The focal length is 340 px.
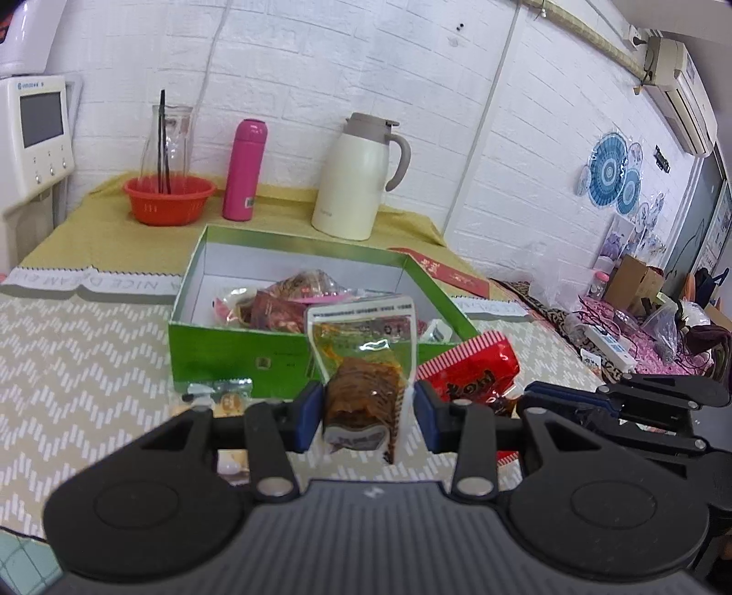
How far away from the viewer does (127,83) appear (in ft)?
1.413

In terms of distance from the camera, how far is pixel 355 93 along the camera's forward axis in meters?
0.636

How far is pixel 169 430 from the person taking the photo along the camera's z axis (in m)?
0.076

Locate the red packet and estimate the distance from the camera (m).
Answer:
[476,371], 0.197 m

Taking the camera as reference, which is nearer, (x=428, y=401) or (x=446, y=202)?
(x=428, y=401)

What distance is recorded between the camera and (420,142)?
0.753 meters

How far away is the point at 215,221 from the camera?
0.573m

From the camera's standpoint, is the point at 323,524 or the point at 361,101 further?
the point at 361,101

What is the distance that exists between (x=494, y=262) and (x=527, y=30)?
2.443 ft

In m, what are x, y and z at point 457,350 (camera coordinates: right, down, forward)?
(0.050, 0.029, 0.205)

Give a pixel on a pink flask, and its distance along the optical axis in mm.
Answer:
(245,169), 566 mm

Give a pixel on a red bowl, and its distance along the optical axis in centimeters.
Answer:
(169, 198), 44.7 centimeters

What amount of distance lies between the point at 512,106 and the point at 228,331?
36.16 inches

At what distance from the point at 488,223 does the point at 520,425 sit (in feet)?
3.126

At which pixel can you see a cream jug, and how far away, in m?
(359,178), 0.632 m

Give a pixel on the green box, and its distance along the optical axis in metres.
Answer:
[238,353], 0.231 metres

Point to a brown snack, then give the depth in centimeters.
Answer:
[364, 366], 15.0 centimeters

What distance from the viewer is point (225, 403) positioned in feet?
0.719

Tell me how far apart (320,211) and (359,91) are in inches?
11.19

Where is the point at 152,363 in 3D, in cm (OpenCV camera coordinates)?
(-19.6, 5.2, 24.7)

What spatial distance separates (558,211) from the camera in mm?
1041

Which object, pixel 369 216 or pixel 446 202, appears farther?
pixel 446 202

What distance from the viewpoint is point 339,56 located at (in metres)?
0.578
